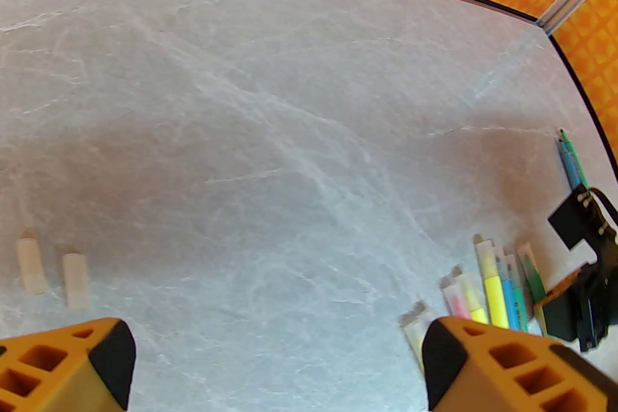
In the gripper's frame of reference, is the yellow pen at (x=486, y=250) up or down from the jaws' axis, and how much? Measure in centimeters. Go 13.6 cm down.
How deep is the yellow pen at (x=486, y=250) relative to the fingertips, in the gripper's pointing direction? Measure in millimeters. The yellow pen at (x=486, y=250) is 154 mm ahead.
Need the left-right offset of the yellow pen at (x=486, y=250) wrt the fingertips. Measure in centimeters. Just about 21.2 cm right.
